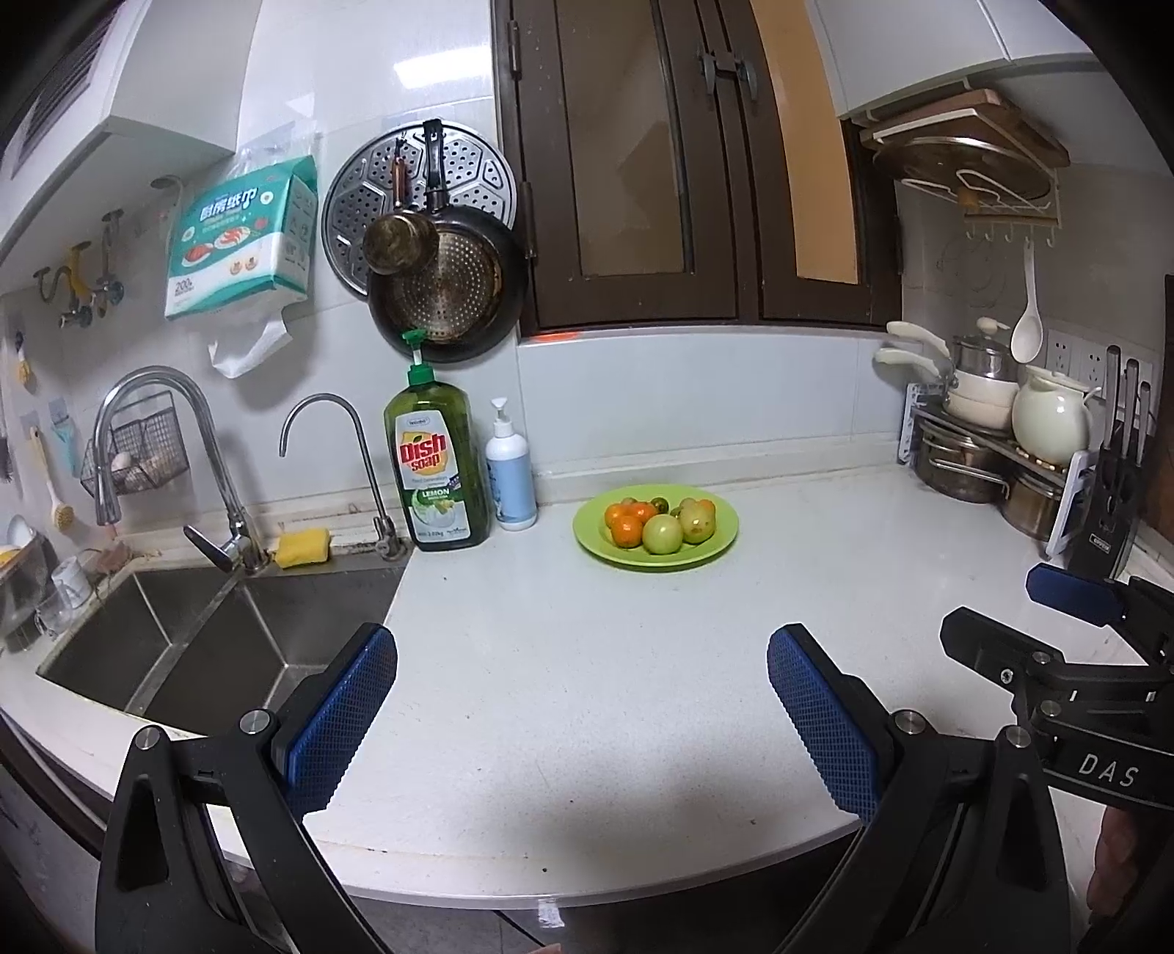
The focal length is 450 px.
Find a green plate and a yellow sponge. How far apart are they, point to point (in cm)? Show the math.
Green plate: pixel (588, 528), depth ≈ 60.3 cm
Yellow sponge: pixel (299, 548), depth ≈ 61.5 cm
Offset across the image ≈ 46.0 cm
Depth offset = 61.5 - 60.3 = 1.2 cm
Total distance = √(offset across the image² + depth offset²) = √(46.0² + 1.2²) = 46.0 cm
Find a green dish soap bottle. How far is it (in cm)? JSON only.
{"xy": [425, 419], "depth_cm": 52.5}
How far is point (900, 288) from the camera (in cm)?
68.4
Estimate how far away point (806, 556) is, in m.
0.517
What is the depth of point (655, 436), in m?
0.705
